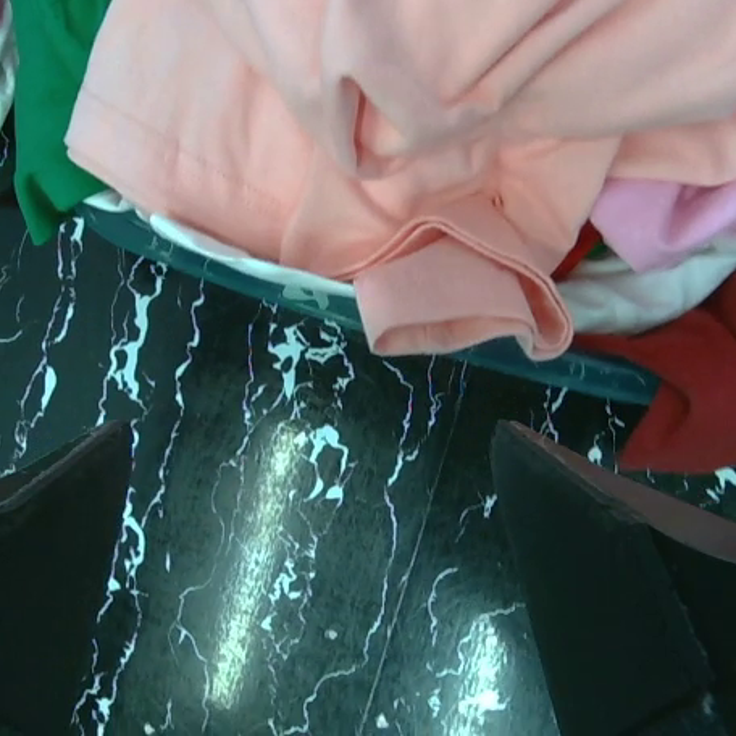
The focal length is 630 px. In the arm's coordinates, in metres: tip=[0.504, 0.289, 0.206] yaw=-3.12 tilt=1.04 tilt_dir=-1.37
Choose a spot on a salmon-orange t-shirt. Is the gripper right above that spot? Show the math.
Salmon-orange t-shirt: at (407, 123)
Spot straight below the gripper: (419, 443)
Gap right in the image ≈ 0.019 m
Gap up in the image ≈ 0.099 m
Image right, in the arm's axes = (cos(yaw), sin(yaw)) = (cos(-3.12), sin(-3.12)) = (-1.000, -0.022)
Image up, in the arm's axes = (-sin(yaw), cos(yaw)) = (0.022, -1.000)
Move = gap right · image right + gap up · image up = 0.019 · (-1.000, -0.022) + 0.099 · (0.022, -1.000) = (-0.017, -0.099) m
New position = tip + move = (0.504, 0.289) + (-0.017, -0.099) = (0.487, 0.190) m
Length of the move = √((-0.017)² + (-0.099)²) = 0.100 m
Lined up (within 0.02 m)? 0.100 ≥ 0.02, so no
